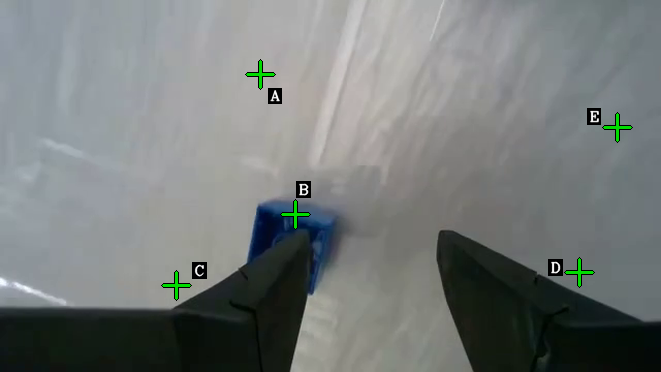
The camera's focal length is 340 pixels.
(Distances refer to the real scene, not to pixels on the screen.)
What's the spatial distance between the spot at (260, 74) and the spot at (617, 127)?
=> Approx. 14.8 cm
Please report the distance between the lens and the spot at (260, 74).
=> Approx. 15.5 cm
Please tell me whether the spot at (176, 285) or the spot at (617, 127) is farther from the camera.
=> The spot at (176, 285)
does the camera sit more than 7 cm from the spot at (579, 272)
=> Yes
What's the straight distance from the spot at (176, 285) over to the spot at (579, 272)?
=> Approx. 19.4 cm
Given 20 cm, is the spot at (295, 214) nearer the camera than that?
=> Yes
